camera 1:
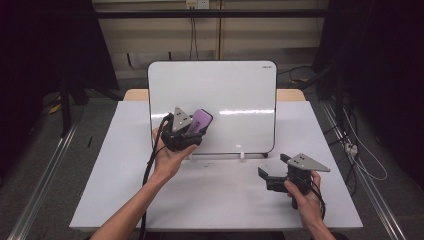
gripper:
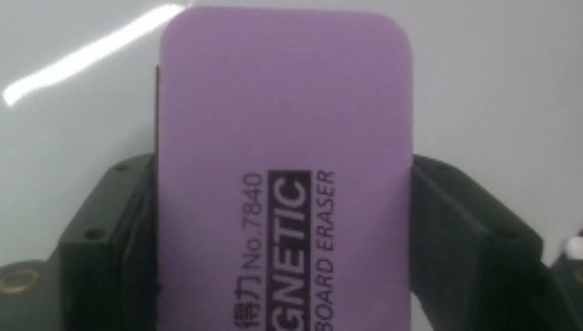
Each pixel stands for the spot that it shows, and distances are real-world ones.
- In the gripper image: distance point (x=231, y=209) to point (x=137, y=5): 4.0 inches.
